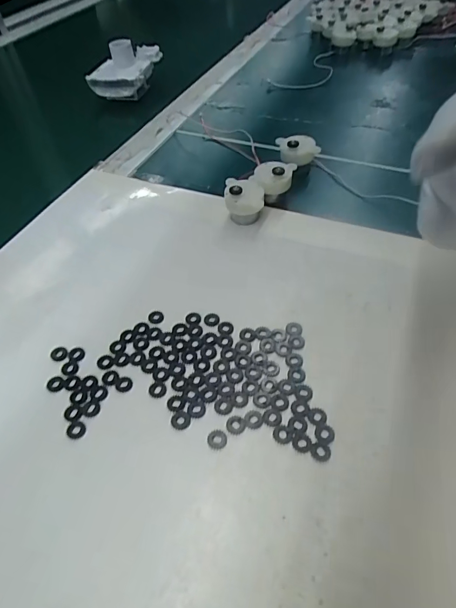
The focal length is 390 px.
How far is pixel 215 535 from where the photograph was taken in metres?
0.19

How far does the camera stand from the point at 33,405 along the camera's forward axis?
234mm

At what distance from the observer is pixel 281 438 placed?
0.21 m

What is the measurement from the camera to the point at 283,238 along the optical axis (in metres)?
0.32

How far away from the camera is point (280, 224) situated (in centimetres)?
33.1

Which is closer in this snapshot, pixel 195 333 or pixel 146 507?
pixel 146 507

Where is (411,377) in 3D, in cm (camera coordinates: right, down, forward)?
(10.5, 4.2, 22.5)

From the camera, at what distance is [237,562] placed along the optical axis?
181 mm

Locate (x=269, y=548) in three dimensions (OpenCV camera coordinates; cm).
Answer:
(1.9, 11.5, 18.4)

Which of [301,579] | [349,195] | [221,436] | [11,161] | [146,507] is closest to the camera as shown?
[301,579]

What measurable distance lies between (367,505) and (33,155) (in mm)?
927

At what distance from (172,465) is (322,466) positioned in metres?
0.08

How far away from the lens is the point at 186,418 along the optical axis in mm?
225

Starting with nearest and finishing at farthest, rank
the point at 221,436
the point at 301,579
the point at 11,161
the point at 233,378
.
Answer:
the point at 301,579, the point at 221,436, the point at 233,378, the point at 11,161

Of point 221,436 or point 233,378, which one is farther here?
point 233,378

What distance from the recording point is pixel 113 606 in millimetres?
172

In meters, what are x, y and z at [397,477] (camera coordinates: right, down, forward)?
(0.085, 0.087, 0.196)

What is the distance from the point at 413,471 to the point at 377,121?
1.227 ft

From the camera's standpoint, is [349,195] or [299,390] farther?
[349,195]

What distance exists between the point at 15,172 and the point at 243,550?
910 mm

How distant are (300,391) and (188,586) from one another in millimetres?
111

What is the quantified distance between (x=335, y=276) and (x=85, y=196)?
240mm

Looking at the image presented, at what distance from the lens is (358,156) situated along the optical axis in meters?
0.39
